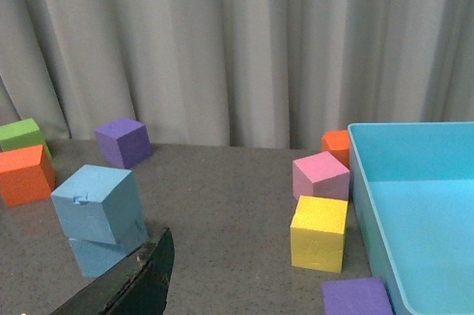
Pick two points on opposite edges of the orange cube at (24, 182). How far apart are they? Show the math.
Actual size ≈ 8.3 cm
Edges: (17, 149), (29, 202)
Size in pixels = √((29 − 17)² + (202 − 149)²) = 54 px
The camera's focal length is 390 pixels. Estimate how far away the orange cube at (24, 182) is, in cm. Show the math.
Distance = focal length × actual size ÷ size in pixels = 390 × 8.3 ÷ 54 = 59.9 cm
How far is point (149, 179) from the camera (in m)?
0.62
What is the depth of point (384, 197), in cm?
56.8
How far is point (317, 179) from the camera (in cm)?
50.4
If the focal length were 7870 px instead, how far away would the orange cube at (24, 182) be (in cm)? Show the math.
Distance = focal length × actual size ÷ size in pixels = 7870 × 8.3 ÷ 54 = 1209.6 cm
